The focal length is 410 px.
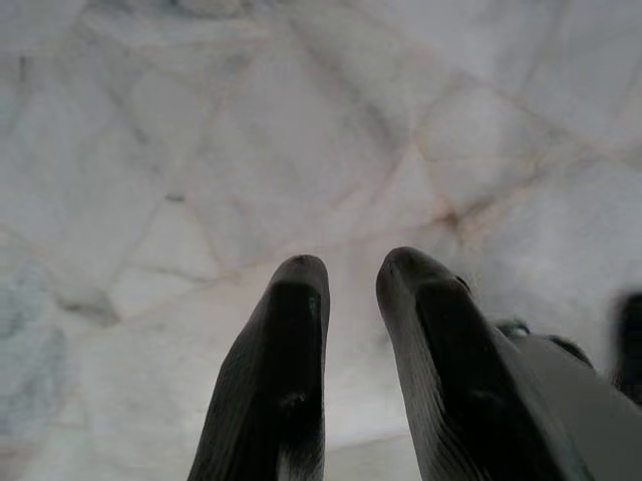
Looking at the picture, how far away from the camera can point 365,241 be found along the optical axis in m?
0.65

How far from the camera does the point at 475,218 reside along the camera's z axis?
2.090 ft

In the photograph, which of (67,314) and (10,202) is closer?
(67,314)

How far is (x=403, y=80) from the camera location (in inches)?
25.95

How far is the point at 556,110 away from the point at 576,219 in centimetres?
17.6

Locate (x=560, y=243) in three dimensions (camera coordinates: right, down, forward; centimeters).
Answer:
(36.7, 0.3, 62.7)

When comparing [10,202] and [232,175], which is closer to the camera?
[232,175]

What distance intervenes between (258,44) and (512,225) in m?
0.51

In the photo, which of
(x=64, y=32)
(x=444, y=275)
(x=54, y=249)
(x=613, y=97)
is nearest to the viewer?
(x=444, y=275)

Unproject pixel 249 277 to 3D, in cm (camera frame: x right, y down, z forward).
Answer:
(-12.0, 5.9, 66.1)

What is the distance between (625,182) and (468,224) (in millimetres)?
248

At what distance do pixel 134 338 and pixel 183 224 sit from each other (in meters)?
0.20

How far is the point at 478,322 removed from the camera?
0.07 meters

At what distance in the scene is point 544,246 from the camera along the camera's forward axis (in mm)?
628

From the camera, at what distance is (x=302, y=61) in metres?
0.67

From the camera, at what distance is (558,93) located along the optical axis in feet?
2.10

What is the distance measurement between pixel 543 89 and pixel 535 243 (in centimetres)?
24.5

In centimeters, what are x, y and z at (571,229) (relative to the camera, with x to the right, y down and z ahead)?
(38.4, -1.7, 62.6)

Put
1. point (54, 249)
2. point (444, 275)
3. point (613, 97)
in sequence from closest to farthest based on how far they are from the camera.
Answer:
point (444, 275), point (613, 97), point (54, 249)

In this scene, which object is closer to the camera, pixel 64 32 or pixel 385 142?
pixel 385 142

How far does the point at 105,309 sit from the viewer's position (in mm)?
683

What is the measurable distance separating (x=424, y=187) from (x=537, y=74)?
25.6 centimetres

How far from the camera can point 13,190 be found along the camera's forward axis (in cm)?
80.3
